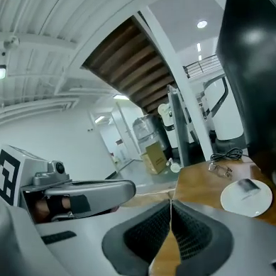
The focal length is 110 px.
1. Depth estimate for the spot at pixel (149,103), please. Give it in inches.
129.5 inches
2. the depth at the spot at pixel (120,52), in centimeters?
206.1 centimeters
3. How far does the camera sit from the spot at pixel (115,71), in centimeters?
249.7 centimeters
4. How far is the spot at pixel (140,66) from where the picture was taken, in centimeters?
237.1 centimeters
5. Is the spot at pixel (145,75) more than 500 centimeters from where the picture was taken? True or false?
false
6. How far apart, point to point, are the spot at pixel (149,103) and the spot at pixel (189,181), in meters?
3.082 meters
